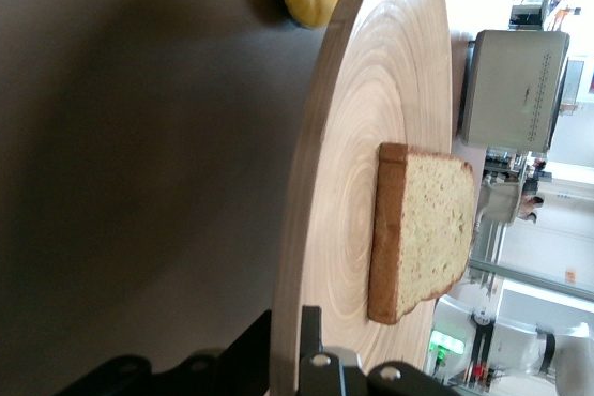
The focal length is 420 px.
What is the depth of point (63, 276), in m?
0.157
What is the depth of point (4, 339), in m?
0.142
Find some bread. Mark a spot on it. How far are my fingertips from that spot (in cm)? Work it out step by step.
Where the fingertips would meet: pixel (287, 330), depth ≈ 16.4 cm
Bread: pixel (422, 231), depth ≈ 27.9 cm
Ahead = object depth - fingertip depth = 27.9 - 16.4 = 11.5 cm
Right of the fingertips ≈ 8.3 cm
Down from the fingertips ≈ -2.3 cm
Distance = √(ahead² + right² + down²) = √(11.5² + 8.3² + (-2.3)²) = 14.4 cm
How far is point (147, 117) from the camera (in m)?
0.179
